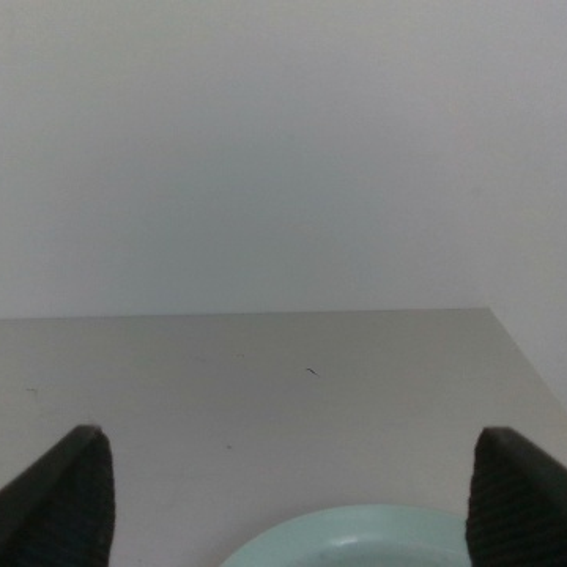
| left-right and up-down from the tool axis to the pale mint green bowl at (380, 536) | Right by 2.2 inches, then down by 7.0 inches. |
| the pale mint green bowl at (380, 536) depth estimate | 14.4 inches. |
